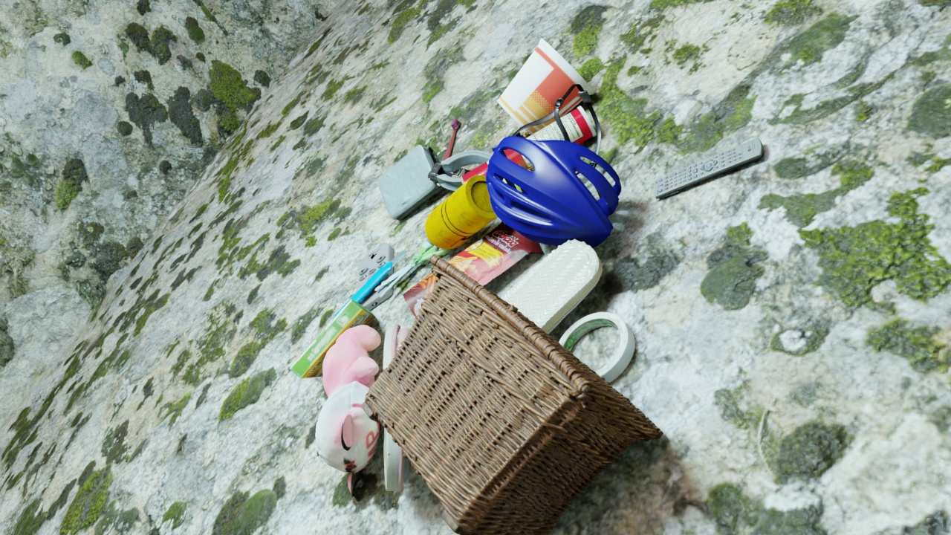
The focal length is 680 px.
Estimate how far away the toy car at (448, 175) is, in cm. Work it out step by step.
Opposite edges: (428, 172), (462, 184)
Real size parallel to the image plane ≈ 6.4 cm
Size in pixels = sqrt((462 - 428)^2 + (184 - 172)^2) = 36 px
Distance from the camera = focal length * real size / size in pixels = 680 * 6.4 / 36 = 120.9 cm
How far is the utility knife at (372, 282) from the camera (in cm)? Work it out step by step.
Opposite edges: (399, 254), (335, 320)
Real size parallel to the image plane ≈ 15.7 cm
Size in pixels = sqrt((399 - 335)^2 + (320 - 254)^2) = 92 px
Distance from the camera = focal length * real size / size in pixels = 680 * 15.7 / 92 = 116.0 cm
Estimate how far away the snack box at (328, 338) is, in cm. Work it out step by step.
Opposite edges: (364, 307), (297, 375)
Real size parallel to the image plane ≈ 14.6 cm
Size in pixels = sqrt((364 - 297)^2 + (375 - 307)^2) = 95 px
Distance from the camera = focal length * real size / size in pixels = 680 * 14.6 / 95 = 104.5 cm
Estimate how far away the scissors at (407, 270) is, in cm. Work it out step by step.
Opposite edges: (376, 293), (437, 247)
Real size parallel to the image plane ≈ 12.6 cm
Size in pixels = sqrt((437 - 376)^2 + (293 - 247)^2) = 76 px
Distance from the camera = focal length * real size / size in pixels = 680 * 12.6 / 76 = 112.7 cm
